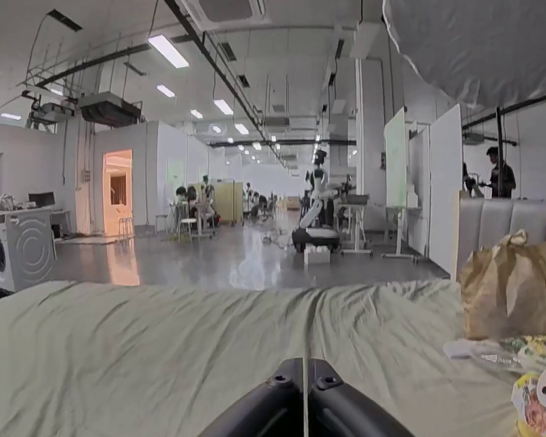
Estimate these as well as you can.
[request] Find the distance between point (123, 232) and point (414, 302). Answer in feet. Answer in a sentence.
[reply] Going straight from point (123, 232) to point (414, 302) covers 23.7 ft.
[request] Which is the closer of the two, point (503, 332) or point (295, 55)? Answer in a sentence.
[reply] Of point (503, 332) and point (295, 55), the lower depth value goes to point (503, 332).
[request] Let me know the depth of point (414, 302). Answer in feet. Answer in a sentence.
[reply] Seen from the camera, point (414, 302) lies at a depth of 2.7 ft.
